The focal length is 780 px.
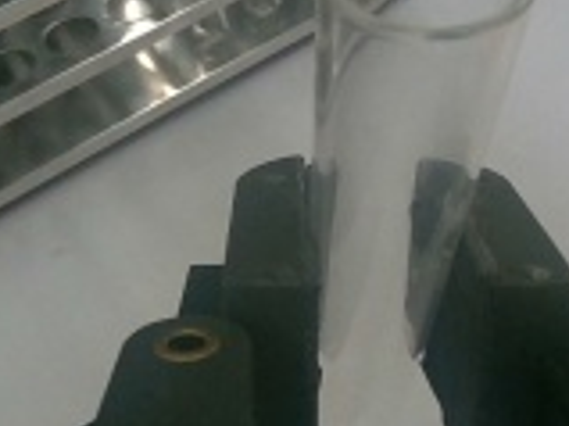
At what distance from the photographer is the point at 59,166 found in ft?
0.871

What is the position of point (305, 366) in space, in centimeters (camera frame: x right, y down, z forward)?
(0.2, 1.6, 7.9)

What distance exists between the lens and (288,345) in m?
0.079

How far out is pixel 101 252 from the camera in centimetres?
25.2

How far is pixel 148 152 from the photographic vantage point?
0.277 meters

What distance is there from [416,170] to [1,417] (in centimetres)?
18.5

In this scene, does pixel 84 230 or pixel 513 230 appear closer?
pixel 513 230

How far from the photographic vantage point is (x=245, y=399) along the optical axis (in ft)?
0.217

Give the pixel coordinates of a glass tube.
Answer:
(409, 141)

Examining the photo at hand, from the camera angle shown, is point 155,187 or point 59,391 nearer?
point 59,391

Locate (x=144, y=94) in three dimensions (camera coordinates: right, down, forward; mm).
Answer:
(-48, -41, 273)

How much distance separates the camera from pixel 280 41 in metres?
0.291

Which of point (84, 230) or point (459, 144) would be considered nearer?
point (459, 144)

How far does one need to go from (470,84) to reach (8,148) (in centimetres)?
22.0

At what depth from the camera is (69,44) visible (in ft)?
0.826

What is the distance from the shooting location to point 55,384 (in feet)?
0.736

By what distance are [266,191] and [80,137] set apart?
0.183 metres
